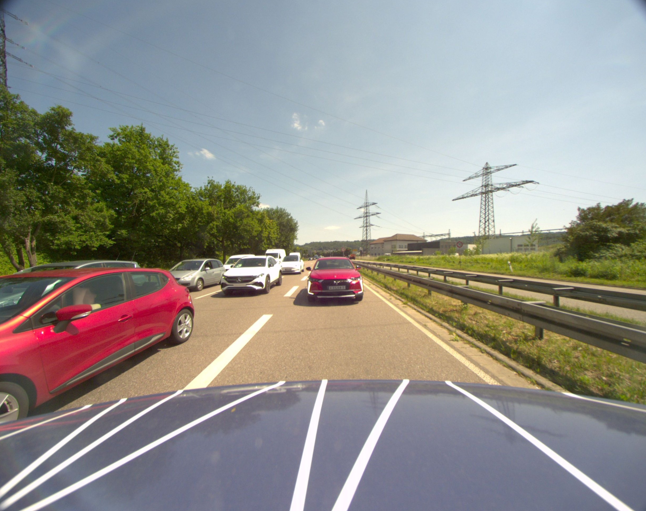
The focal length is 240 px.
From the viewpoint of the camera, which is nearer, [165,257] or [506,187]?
[165,257]

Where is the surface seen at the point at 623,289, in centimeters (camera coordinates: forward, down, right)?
(1240, 179, 1566)

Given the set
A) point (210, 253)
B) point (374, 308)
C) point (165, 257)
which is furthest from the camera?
point (210, 253)

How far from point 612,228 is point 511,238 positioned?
15.6 metres

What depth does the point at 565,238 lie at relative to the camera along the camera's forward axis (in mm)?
26572

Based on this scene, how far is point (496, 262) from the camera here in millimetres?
29356

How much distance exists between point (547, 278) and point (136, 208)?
35.5 m

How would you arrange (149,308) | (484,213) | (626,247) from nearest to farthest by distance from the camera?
(149,308)
(626,247)
(484,213)

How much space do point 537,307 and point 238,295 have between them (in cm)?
1061

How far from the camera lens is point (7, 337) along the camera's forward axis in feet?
7.17

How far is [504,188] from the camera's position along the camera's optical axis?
181ft

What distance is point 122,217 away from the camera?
2460 cm

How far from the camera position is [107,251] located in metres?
23.8

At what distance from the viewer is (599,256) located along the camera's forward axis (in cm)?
2072

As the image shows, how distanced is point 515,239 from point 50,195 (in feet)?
158

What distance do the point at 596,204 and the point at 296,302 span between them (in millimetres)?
34834

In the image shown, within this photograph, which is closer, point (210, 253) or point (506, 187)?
point (210, 253)

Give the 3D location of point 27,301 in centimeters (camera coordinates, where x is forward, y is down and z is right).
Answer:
(326, 62, -397)

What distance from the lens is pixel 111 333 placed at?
9.85 ft

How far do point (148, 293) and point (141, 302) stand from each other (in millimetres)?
171

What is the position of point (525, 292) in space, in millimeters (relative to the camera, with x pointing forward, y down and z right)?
(6689, 1042, 5678)

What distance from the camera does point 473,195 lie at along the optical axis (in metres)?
62.1

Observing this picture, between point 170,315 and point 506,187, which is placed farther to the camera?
point 506,187
